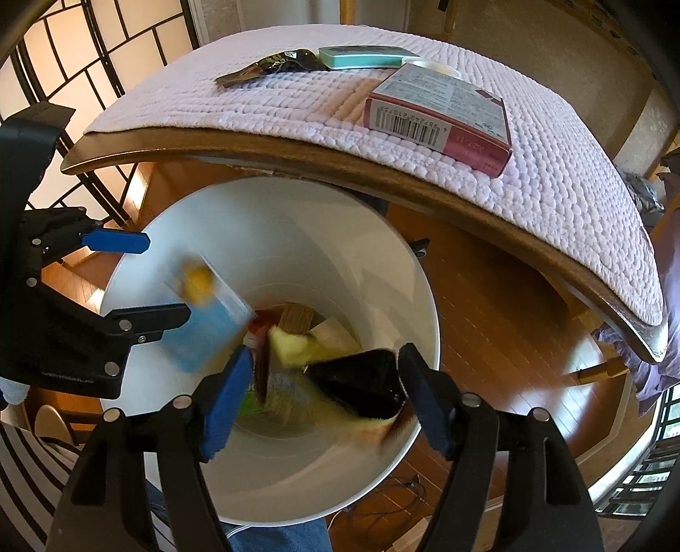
**The spot at <434, 235> nearer to the lens than the spot at <356, 102>?**
no

**Find the distance between the spot at <435, 477> and the spot at <142, 99>.**
43.0 inches

**How far into the scene is the spot at <450, 287>, counting from the camera?**
35.8 inches

